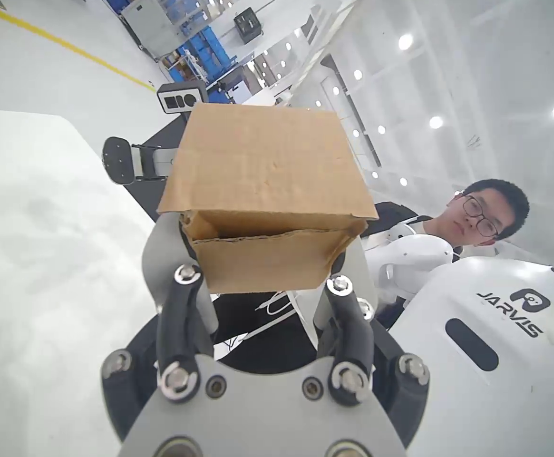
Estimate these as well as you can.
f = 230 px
- I need the actual distance from the carton at (262,164) to the spot at pixel (228,43), not the on-screen one.
[A] 361 cm
[B] 843 cm
[C] 1289 cm
[D] 552 cm
- [B]
- Looking at this photo, would you say the spot at pixel (461,78) is nearer to the camera than the spot at pixel (250,110)?
[A] No
[B] Yes
- [A]
- Roughly how far is the spot at pixel (101,42) from the spot at pixel (36,247) in the actual scene?
[A] 382 cm
[B] 232 cm
- [A]
- Does the carton at (262,164) lie beyond 5 cm of the camera?
[A] No
[B] Yes
- [B]
- Is the spot at pixel (36,247) more remote from the camera than the spot at pixel (228,43)?
[A] Yes
[B] No
- [B]
- Which is further off, the spot at pixel (479,3) or the spot at pixel (101,42)?
[A] the spot at pixel (101,42)
[B] the spot at pixel (479,3)
- [B]
- How far does the spot at pixel (173,356) sit from the spot at pixel (250,110)?
[A] 21 cm
[B] 7 cm
[C] 13 cm
[D] 4 cm
- [C]
- Is it more than 4 cm from the camera to the spot at pixel (173,356)?
[A] No
[B] Yes
- [B]
